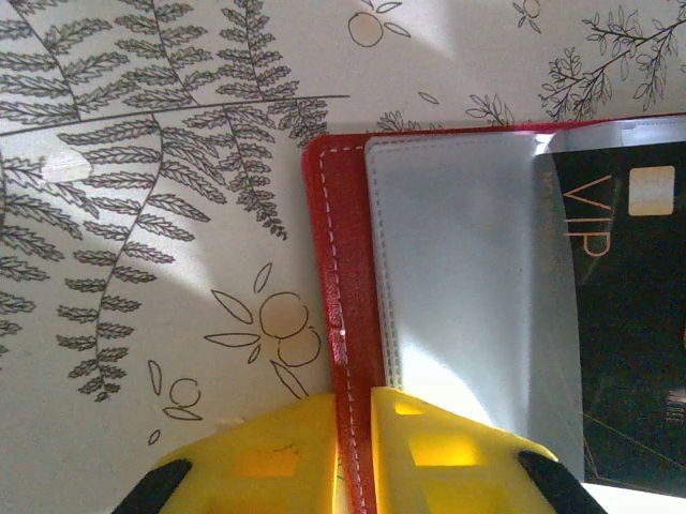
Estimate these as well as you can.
The black card left of the hand?
Options: Yes | No
No

camera frame: the location of the card holder seen at (325, 257) relative to the black card seen at (632, 321), as left/right, up/down, forward/back distances?
Options: left: 7.4 centimetres, up: 1.6 centimetres, back: 1.4 centimetres | right: 7.4 centimetres, up: 1.6 centimetres, back: 1.4 centimetres
left: 7.4 centimetres, up: 1.6 centimetres, back: 1.4 centimetres

